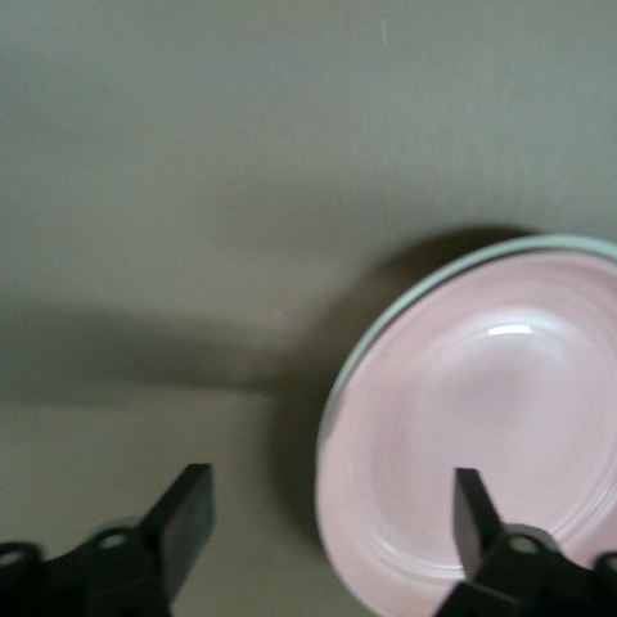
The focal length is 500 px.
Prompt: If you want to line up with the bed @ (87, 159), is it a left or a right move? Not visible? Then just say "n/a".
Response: n/a

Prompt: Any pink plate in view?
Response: Yes.

